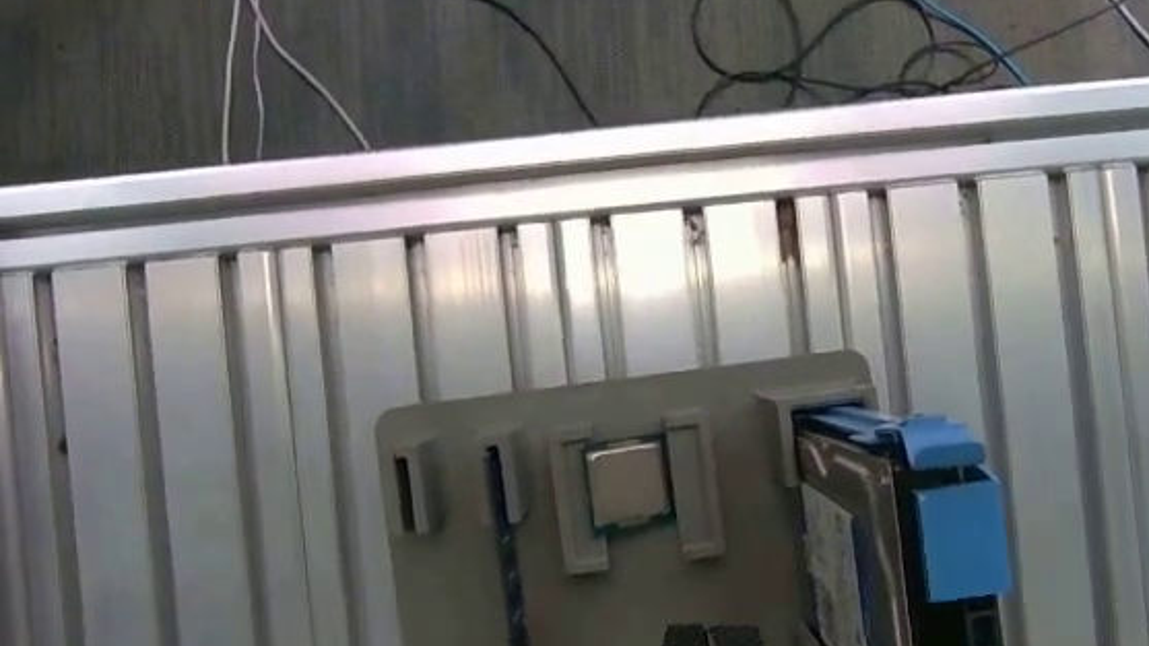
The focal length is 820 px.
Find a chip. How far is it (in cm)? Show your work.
Position in the image: (624, 486)
Edge pixels: (623, 442), (632, 525)
Span in pixels = sqrt((632 - 623)**2 + (525 - 442)**2) = 83 px
Actual span ~ 3.3 cm
Depth = focal length * actual span / span in pixels = 820 * 3.3 / 83 = 32.6 cm
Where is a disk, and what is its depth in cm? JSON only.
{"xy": [877, 556], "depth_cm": 21.2}
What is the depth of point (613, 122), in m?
1.201
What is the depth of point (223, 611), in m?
0.345
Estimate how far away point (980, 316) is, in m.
0.357
